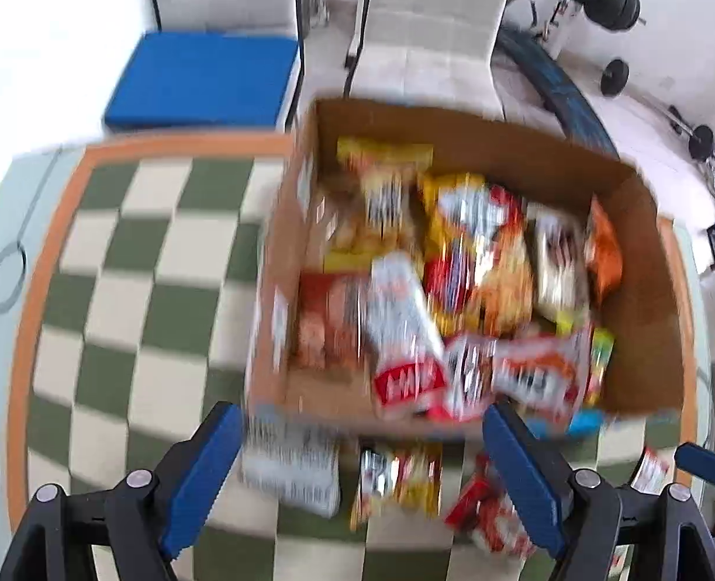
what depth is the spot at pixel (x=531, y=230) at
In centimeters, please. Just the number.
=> 32.6
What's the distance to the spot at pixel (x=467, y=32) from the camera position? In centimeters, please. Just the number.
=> 82.7
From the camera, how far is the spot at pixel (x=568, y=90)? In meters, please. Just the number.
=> 1.278
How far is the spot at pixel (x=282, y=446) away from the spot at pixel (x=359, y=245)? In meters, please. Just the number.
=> 0.184
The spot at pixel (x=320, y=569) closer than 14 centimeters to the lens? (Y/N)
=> N
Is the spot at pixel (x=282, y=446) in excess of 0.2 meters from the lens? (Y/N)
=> Y
